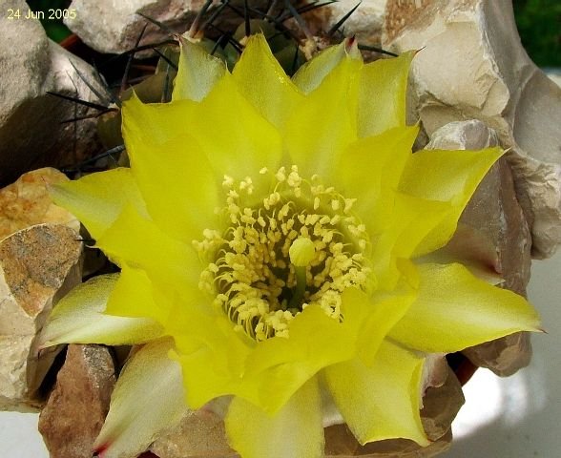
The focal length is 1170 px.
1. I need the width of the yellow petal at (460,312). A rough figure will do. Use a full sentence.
The breadth of the yellow petal at (460,312) is about 11 mm.
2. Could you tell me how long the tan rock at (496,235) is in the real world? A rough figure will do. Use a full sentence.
The real-world length of the tan rock at (496,235) comes to approximately 41 mm.
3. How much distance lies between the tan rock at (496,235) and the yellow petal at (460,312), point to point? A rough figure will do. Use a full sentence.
The segment joining the tan rock at (496,235) and the yellow petal at (460,312) has a length of 33 mm.
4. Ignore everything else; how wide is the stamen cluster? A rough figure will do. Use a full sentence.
A gripper closing on the stamen cluster needs an opening of about 25 mm.
